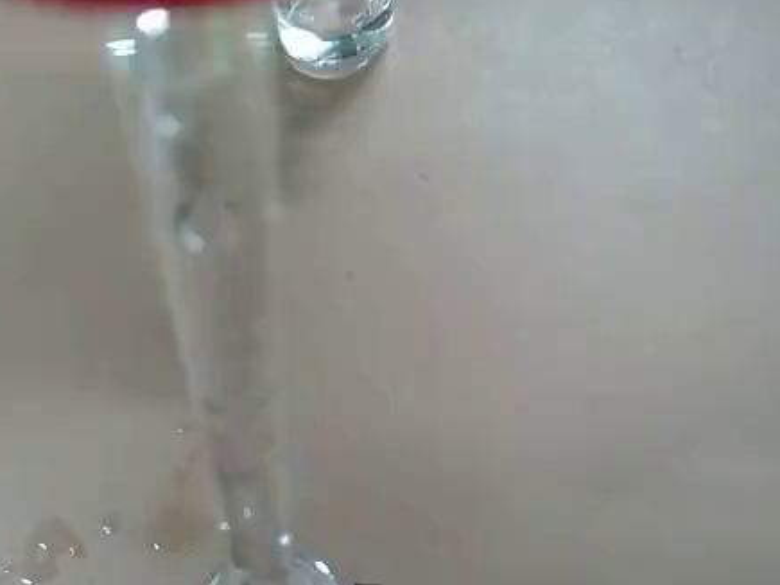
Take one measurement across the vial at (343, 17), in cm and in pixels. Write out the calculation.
Physical span ≈ 5.5 cm
Endpoints: (277, 17), (393, 17)
Span in the image = 393 - 277 = 116 px
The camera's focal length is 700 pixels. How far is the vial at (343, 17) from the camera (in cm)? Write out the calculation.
Depth = focal length · physical span / span in the image = 700 · 5.5 / 116 = 33.2 cm
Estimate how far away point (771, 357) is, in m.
0.290
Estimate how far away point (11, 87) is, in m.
0.350
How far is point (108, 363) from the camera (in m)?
0.318
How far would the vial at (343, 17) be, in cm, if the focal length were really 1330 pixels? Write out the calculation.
Depth = focal length · physical span / span in the image = 1330 · 5.5 / 116 = 63.1 cm
